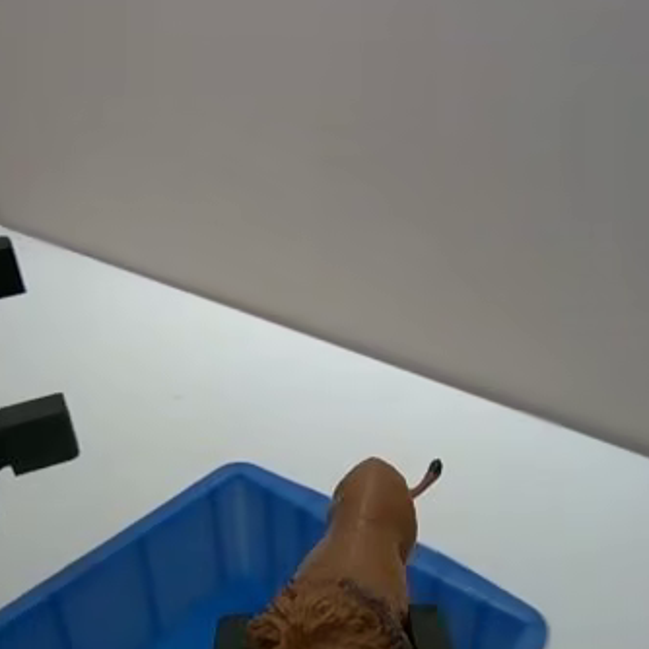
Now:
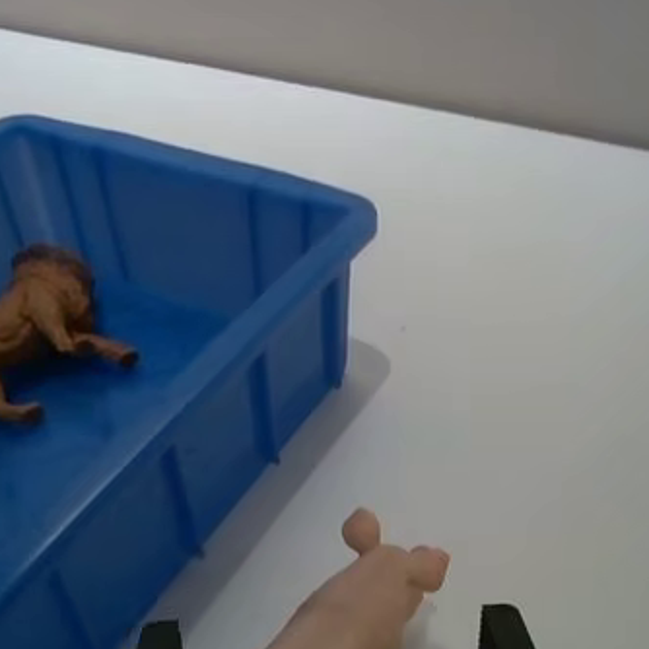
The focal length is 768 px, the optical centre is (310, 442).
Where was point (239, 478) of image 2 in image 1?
out of view
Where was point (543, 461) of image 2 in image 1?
out of view
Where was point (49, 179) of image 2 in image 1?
[256, 515]
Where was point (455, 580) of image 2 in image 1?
out of view
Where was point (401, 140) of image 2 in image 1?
[553, 470]
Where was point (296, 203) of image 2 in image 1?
[474, 602]
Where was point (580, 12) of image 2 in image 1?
out of view
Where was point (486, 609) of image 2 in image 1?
out of view
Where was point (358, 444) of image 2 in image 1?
out of view
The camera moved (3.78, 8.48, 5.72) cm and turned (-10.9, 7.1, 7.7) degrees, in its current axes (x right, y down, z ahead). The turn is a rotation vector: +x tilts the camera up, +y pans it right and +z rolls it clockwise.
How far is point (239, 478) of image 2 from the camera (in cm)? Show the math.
Match in image 1: out of view, so can't triangulate
Depth by eye ≈ 26.3 cm
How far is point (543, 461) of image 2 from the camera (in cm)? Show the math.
Match in image 1: out of view, so can't triangulate
Depth by eye ≈ 27.9 cm
